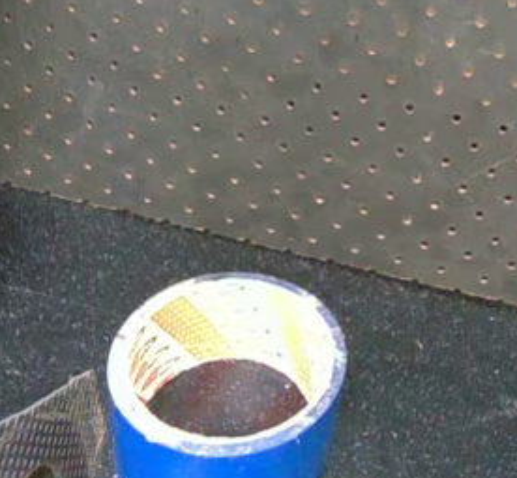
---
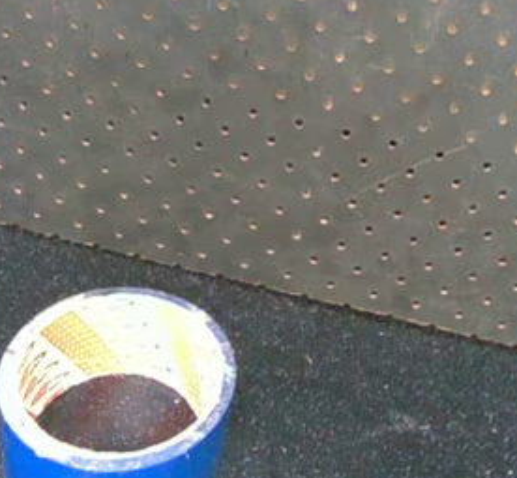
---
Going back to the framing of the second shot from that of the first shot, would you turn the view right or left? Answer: right
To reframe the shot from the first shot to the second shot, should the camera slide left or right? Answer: right
